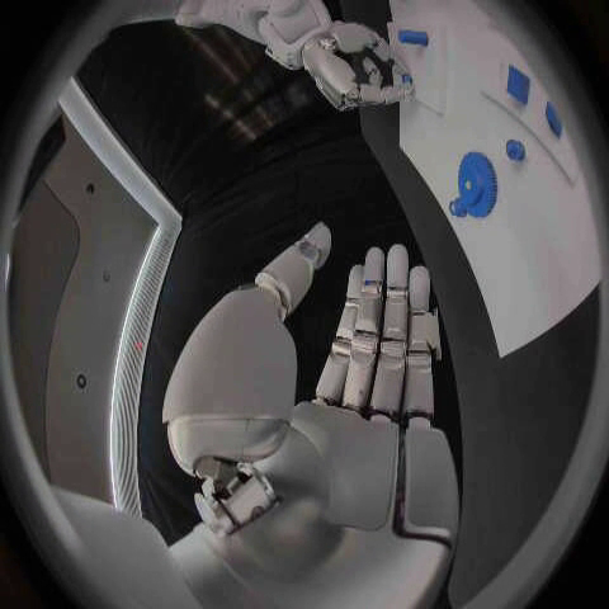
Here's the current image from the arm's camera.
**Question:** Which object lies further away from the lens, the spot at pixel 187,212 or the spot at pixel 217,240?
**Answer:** The spot at pixel 187,212, it's more distant.

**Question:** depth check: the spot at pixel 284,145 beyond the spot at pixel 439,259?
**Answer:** yes

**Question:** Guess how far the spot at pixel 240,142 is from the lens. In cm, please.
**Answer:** That's 105.9 centimetres.

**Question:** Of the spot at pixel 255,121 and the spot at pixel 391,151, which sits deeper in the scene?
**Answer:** the spot at pixel 255,121

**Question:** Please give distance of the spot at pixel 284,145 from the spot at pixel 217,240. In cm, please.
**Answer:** Roughly 77.3 centimetres in a straight line.

